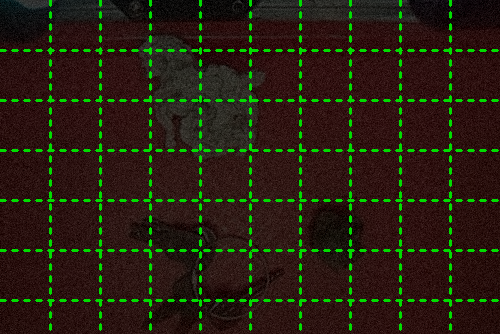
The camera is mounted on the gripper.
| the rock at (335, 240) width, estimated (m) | 0.03 |
